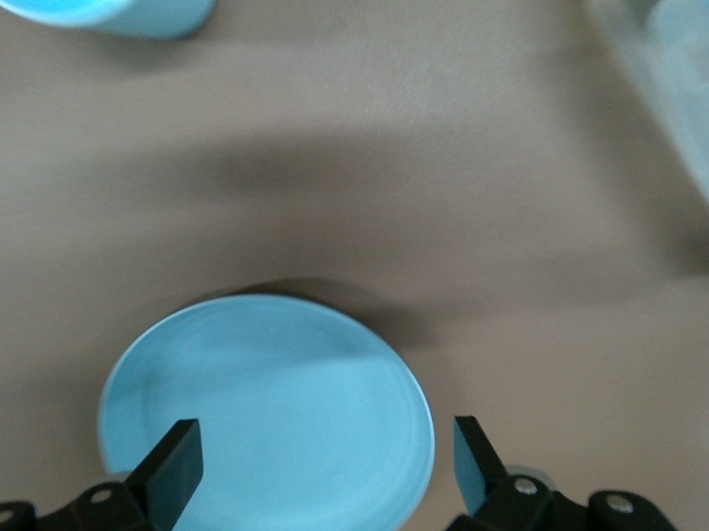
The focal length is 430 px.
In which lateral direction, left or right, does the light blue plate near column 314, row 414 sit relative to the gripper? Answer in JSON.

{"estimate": "left"}

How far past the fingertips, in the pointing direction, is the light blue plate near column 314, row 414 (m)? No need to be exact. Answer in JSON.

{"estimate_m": 0.10}

